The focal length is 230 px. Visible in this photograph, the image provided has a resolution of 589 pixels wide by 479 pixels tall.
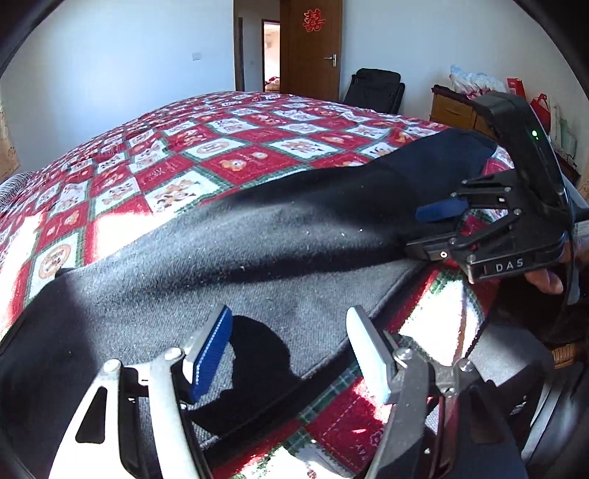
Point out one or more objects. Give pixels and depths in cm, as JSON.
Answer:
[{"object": "dark pants", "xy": [258, 254], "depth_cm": 14.2}]

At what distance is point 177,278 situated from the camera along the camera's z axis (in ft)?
0.42

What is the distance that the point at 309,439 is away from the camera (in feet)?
0.31

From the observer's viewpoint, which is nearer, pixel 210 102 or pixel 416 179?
pixel 416 179

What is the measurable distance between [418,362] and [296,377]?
6.3 cm

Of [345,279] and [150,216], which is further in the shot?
[150,216]

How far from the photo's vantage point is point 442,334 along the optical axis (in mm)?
132

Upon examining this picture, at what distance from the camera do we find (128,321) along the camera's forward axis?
0.359 ft

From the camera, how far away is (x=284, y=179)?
0.643ft

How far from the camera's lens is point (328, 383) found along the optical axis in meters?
0.12

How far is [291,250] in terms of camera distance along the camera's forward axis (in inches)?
5.77

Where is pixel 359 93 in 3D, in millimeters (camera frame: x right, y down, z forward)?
(739, -1611, 1800)

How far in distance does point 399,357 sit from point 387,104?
228.1 cm

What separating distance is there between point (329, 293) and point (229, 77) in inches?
106.58

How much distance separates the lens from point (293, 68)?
7.146 ft

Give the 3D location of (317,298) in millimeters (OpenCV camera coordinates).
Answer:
(18, 29, 138)

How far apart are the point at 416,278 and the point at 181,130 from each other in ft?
1.79

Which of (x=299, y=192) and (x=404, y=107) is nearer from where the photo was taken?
(x=299, y=192)
